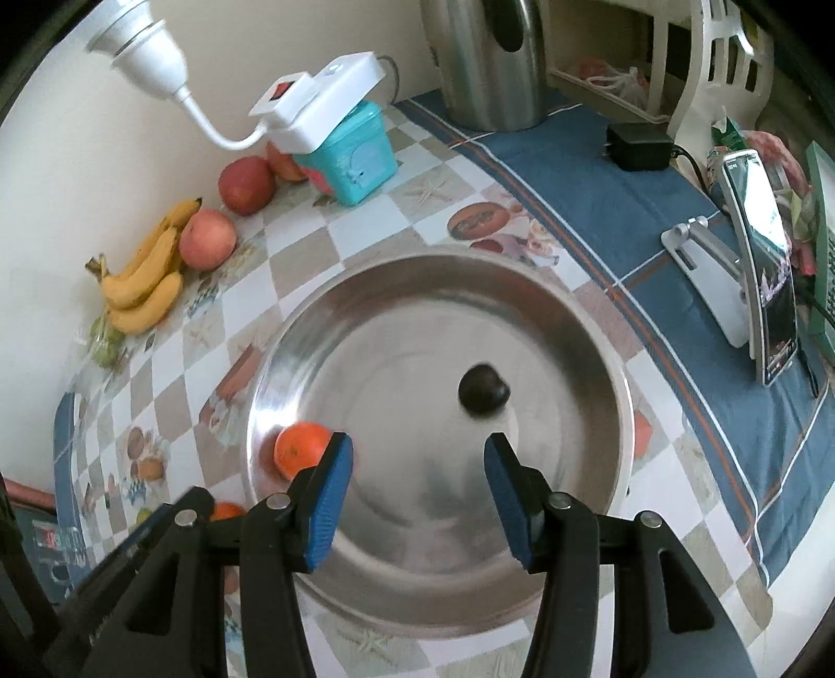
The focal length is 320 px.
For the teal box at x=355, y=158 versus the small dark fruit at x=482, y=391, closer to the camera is the small dark fruit.
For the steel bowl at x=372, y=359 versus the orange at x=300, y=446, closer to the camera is the orange.
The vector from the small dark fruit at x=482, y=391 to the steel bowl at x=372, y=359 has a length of 8.2cm.
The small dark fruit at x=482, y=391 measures 2.6cm across.
